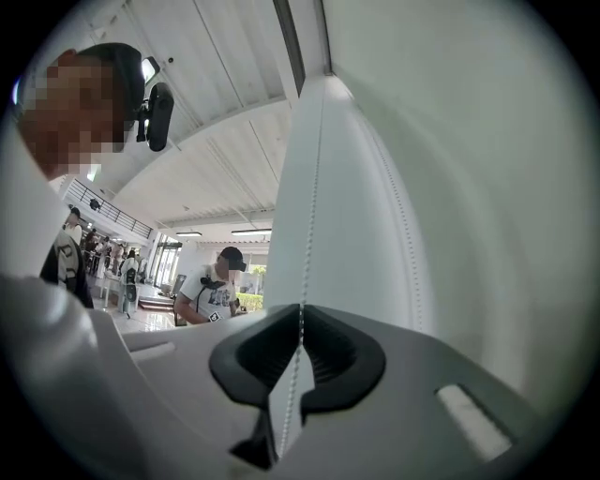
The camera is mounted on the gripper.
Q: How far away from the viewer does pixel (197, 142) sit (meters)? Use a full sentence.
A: Pixel (197, 142) sits 1.37 m from the camera.
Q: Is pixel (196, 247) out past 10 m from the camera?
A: No
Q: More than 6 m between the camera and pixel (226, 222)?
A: No
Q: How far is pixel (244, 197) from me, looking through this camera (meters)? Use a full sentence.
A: The range from the camera to pixel (244, 197) is 2.65 m.
